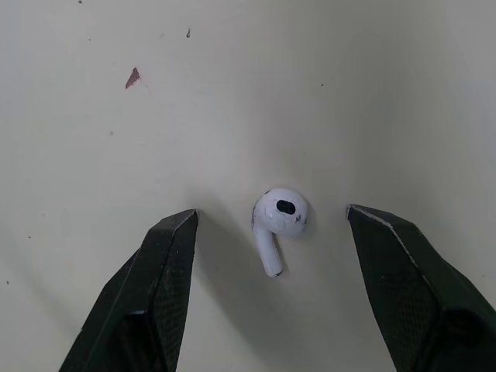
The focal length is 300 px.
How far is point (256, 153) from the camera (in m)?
0.100
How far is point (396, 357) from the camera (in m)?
0.072
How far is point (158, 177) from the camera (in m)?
0.104
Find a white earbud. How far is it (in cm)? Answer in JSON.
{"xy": [277, 220], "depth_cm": 9.8}
